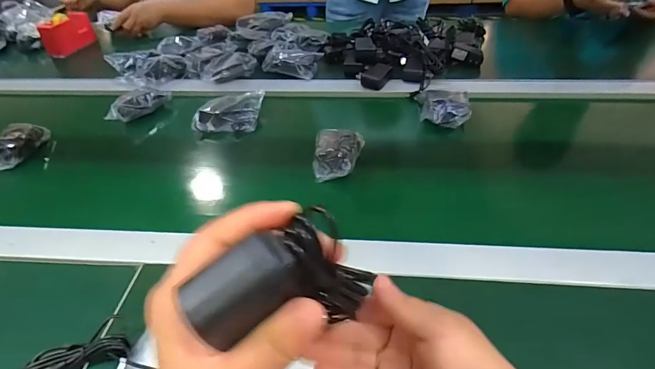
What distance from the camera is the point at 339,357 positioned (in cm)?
24.5

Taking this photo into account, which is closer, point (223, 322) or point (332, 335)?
point (223, 322)

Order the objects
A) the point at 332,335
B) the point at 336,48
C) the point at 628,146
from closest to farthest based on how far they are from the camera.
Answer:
the point at 332,335 → the point at 336,48 → the point at 628,146

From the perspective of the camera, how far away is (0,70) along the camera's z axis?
3.452 ft

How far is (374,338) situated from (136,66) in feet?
2.73

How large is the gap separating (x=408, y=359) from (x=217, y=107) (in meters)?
0.60

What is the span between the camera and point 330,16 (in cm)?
127.1

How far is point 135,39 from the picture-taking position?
3.846 ft

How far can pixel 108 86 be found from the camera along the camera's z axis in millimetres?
882

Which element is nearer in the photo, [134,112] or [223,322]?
[223,322]

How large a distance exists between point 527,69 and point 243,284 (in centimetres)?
118.4

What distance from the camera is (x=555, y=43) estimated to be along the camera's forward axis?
1.03 m

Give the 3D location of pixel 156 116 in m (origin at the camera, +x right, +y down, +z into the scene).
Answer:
(-0.360, -0.143, 0.805)

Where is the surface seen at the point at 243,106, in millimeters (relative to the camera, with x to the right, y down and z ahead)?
(-162, -151, 741)

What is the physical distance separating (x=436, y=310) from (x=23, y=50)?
131.5 centimetres

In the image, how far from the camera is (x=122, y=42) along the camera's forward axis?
3.753 feet

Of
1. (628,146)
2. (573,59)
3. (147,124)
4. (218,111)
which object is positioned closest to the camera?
(218,111)

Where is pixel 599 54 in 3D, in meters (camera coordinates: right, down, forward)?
(0.792, -0.380, 1.115)

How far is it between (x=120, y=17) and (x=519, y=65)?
1.14 meters

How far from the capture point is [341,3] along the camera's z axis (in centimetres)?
122.4

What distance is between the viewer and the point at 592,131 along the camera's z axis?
1.56 m

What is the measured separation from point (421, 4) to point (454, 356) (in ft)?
4.05

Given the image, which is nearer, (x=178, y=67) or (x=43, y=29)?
(x=178, y=67)
